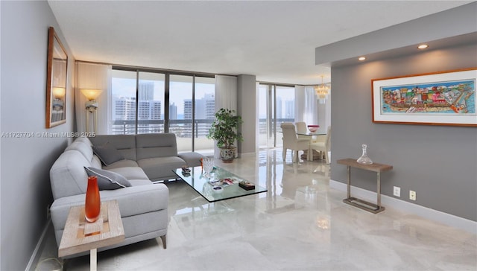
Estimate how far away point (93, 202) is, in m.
1.592
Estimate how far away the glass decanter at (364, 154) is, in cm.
341.2
